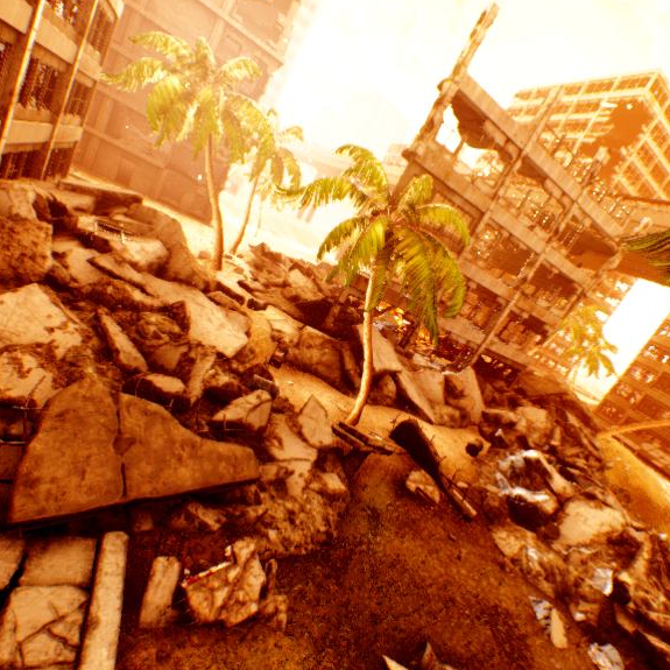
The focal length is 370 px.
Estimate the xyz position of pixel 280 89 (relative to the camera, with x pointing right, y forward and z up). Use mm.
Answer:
(-11017, 74716, 49897)

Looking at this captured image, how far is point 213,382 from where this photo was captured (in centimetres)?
891

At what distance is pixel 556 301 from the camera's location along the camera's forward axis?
41.4m

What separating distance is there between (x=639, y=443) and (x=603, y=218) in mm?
28386

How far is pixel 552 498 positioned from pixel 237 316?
13.6 m

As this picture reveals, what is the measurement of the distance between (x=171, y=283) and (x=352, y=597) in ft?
35.5

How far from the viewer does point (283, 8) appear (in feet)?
118

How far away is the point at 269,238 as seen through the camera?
6969cm

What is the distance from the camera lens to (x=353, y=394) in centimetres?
1536

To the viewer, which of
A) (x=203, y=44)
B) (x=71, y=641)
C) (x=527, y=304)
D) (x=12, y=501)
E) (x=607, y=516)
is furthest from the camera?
(x=527, y=304)

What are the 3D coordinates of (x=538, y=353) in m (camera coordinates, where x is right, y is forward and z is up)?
(35.26, 63.12, -3.16)

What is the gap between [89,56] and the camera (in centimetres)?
1551

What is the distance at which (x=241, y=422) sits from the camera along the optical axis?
27.8 feet

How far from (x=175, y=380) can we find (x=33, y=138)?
11825 millimetres

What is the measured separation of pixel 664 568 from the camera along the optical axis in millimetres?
11808

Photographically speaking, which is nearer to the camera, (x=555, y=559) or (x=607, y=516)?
(x=555, y=559)

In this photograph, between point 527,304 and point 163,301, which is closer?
point 163,301

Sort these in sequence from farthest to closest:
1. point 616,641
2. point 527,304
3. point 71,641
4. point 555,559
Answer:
point 527,304, point 555,559, point 616,641, point 71,641

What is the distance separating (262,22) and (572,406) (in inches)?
1811

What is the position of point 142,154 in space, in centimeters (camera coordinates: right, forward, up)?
(-1579, 3096, 1491)

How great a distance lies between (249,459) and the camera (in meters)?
7.56

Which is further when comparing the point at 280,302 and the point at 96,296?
the point at 280,302

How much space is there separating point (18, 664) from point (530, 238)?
22.4 meters
